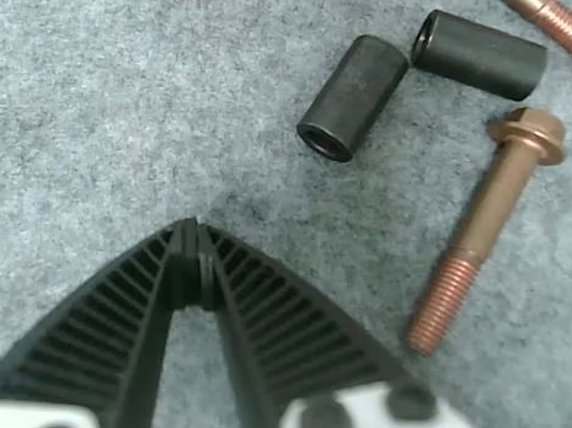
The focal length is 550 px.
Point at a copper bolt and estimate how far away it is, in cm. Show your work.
Position in the image: (530, 135)
Opposite edges: (425, 296), (547, 112)
Apparent span = √((547 - 425)² + (296 - 112)²) = 221 px
Real span ≈ 6.1 cm
Distance = focal length × real span / apparent span = 550 × 6.1 / 221 = 15.2 cm
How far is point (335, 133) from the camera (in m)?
0.150
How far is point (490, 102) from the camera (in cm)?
17.2
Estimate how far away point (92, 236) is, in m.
0.155
